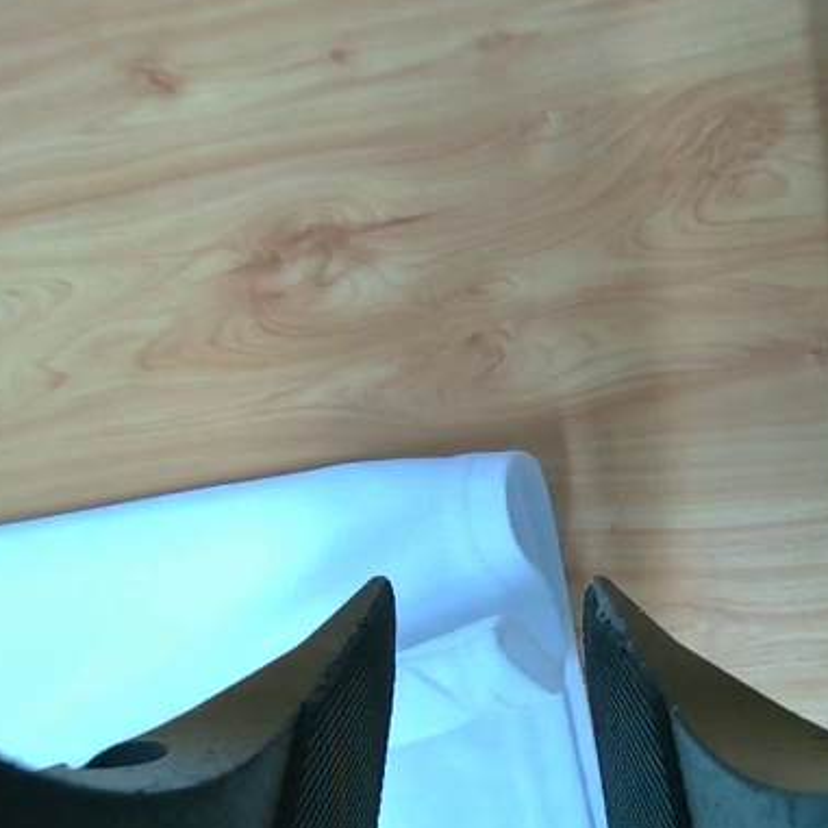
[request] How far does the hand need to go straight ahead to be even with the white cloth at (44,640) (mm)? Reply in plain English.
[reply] Still 52mm.
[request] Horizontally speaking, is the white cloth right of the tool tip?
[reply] No
